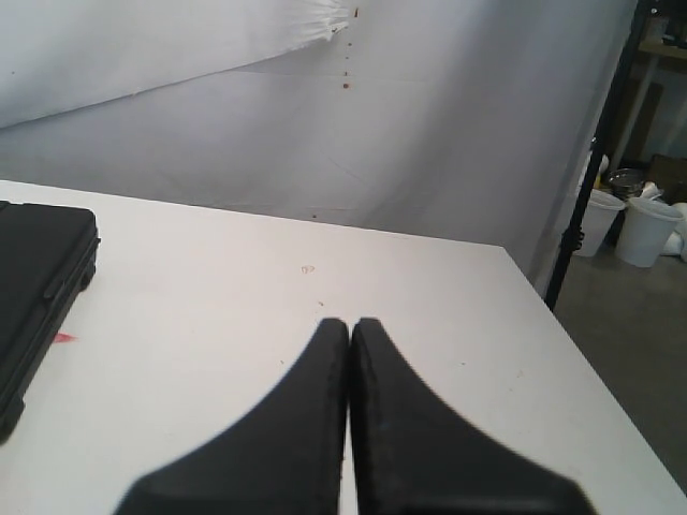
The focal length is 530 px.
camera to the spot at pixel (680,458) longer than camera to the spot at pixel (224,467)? yes
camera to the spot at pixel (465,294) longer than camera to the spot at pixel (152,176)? no
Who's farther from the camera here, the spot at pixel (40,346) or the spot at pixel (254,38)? the spot at pixel (254,38)
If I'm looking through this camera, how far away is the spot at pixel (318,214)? 40.3 in
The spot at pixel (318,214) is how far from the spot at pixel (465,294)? 18.4 in
